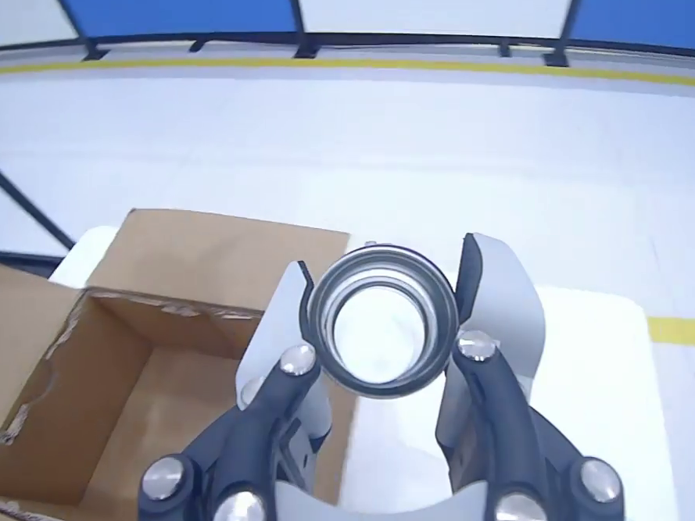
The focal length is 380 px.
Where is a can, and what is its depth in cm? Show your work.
Location: (381, 335)
Endpoints: (330, 268), (437, 375)
Size in pixels = √((437 - 330)² + (375 - 268)²) = 151 px
Real size ≈ 4.2 cm
Distance from the camera = focal length × real size / size in pixels = 380 × 4.2 / 151 = 10.6 cm
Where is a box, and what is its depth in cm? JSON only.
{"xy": [105, 375], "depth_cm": 47.0}
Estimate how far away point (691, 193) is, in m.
1.561
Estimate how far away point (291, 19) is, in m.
2.193
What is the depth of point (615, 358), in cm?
52.4
